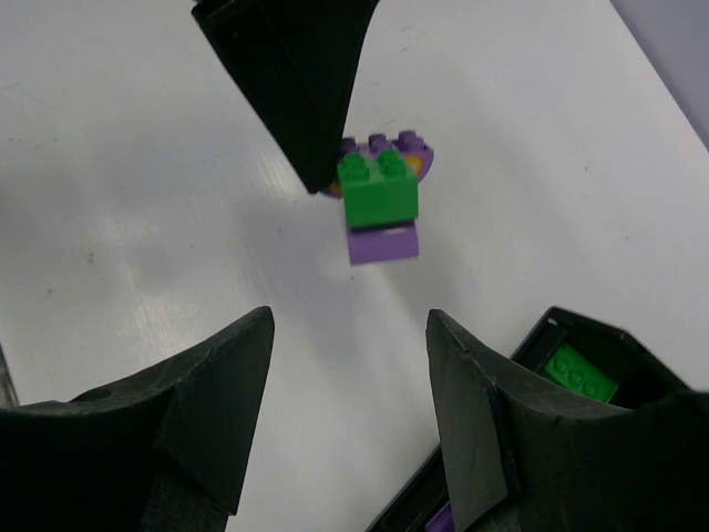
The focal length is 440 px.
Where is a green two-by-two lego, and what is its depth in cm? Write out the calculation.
Position in the image: (380, 187)
Edges: (342, 192), (417, 183)
Size in pixels = √((417 − 342)² + (192 − 183)²) = 76 px
Real size ≈ 3.1 cm
Depth = focal length × real size / size in pixels = 440 × 3.1 / 76 = 17.9 cm
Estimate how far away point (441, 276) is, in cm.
39.7
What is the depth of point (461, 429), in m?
0.09
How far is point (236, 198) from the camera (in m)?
0.39
